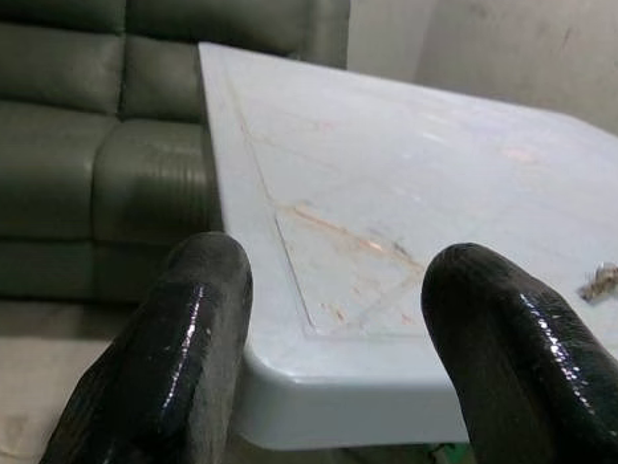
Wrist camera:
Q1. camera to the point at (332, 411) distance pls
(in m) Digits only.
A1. 0.235

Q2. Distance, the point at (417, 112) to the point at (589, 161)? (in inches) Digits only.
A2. 9.7

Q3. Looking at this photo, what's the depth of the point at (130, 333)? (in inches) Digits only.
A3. 2.7

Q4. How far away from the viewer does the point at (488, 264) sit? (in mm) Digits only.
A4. 89

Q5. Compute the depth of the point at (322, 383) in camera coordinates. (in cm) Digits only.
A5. 23.4

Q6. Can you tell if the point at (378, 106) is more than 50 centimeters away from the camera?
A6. Yes

